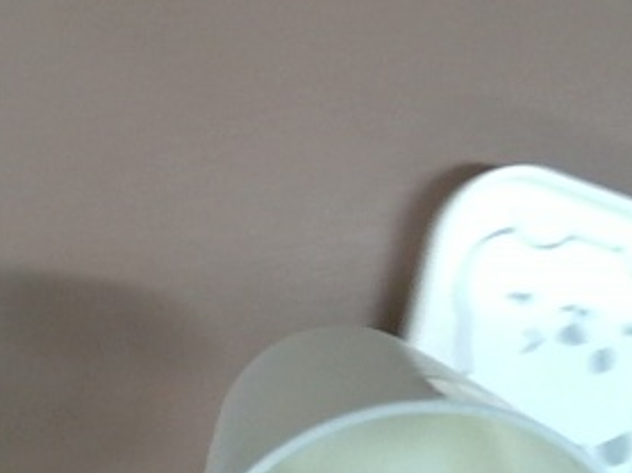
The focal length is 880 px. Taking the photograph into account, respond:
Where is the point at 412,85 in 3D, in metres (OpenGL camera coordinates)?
(0.032, 0.051, -0.305)

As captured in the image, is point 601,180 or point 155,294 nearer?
point 155,294

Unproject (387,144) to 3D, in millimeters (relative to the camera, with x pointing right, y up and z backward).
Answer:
(24, 31, -302)

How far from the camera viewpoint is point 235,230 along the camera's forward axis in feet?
0.936

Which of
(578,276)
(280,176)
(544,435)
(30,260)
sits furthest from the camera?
(578,276)

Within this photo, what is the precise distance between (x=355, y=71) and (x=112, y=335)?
118 mm

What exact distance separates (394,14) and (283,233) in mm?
83

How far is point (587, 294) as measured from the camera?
1.066 feet

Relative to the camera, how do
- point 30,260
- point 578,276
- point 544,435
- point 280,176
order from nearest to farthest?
point 544,435 < point 30,260 < point 280,176 < point 578,276

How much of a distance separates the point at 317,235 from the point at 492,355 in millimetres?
76

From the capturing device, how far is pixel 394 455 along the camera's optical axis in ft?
0.622

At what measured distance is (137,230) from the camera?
0.901ft

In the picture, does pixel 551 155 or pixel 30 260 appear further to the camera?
pixel 551 155

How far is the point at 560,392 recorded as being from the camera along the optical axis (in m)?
0.323

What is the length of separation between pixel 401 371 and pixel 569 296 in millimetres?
180

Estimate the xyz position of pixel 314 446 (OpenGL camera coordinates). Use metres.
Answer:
(0.000, -0.046, -0.191)

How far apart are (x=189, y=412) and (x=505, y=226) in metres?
0.126

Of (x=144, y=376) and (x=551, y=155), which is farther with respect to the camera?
(x=551, y=155)

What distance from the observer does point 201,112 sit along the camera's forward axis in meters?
0.281

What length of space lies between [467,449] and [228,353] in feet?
0.384

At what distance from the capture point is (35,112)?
263 millimetres

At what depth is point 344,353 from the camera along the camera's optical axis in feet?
0.570

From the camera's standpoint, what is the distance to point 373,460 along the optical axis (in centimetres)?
19.0
